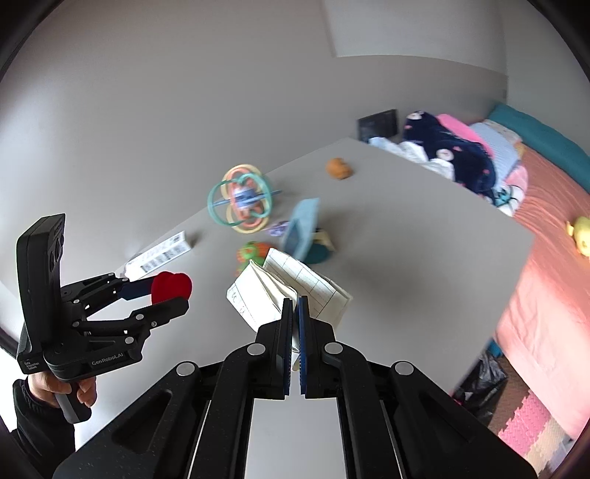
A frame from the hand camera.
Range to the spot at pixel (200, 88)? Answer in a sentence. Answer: Its depth is about 30.2 centimeters.
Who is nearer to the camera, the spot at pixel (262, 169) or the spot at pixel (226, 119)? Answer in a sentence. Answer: Pretty sure it's the spot at pixel (226, 119).
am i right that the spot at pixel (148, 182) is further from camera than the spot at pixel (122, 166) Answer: yes
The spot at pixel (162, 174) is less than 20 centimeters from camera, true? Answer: no
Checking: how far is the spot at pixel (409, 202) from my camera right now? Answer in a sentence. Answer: The depth is 32.1 centimeters.
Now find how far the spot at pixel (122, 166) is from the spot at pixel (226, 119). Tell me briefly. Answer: About 21.6 centimeters.
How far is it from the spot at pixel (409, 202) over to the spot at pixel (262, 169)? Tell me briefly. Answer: About 30.7 centimeters, straight-line.
